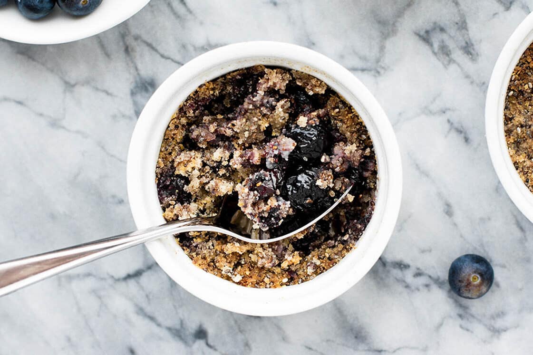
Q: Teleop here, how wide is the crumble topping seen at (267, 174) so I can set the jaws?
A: 7.4 centimetres
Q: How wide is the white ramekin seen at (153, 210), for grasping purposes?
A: 8.9 centimetres
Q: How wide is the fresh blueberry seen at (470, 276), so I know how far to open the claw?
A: 1.6 centimetres
